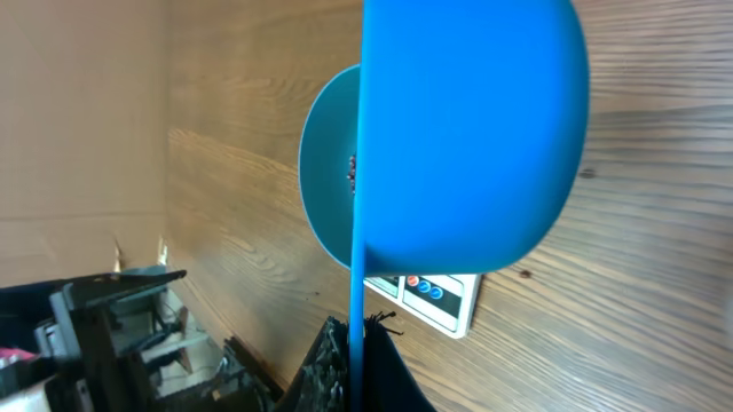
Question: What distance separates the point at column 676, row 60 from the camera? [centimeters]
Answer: approx. 23.3 centimeters

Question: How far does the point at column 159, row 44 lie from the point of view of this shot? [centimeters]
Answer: approx. 86.9 centimeters

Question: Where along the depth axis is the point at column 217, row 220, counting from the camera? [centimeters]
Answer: approx. 74.7 centimeters

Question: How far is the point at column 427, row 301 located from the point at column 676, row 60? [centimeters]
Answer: approx. 26.4 centimeters

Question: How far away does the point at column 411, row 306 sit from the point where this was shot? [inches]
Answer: approx. 14.9 inches

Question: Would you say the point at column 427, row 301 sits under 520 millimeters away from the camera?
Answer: yes

